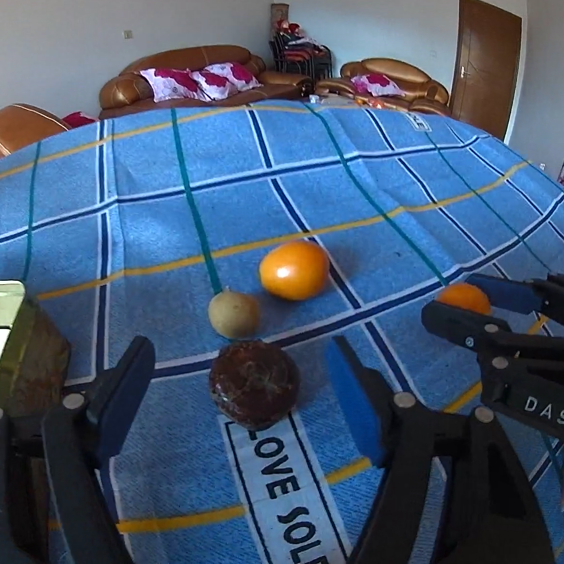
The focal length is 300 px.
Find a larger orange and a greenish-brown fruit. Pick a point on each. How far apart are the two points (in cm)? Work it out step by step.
Larger orange: pixel (293, 268), depth ≈ 16.2 cm
Greenish-brown fruit: pixel (234, 314), depth ≈ 14.9 cm
Difference across the image ≈ 4.0 cm
Depth difference = 16.2 - 14.9 = 1.3 cm
Straight-line distance = √(difference across the image² + depth difference²) = √(4.0² + 1.3²) = 4.2 cm
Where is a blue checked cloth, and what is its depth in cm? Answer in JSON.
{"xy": [393, 175], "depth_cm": 27.1}
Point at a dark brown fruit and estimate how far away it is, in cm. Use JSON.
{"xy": [254, 384], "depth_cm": 11.7}
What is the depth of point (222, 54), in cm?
255.0
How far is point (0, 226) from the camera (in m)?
0.221
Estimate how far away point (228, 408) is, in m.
0.114
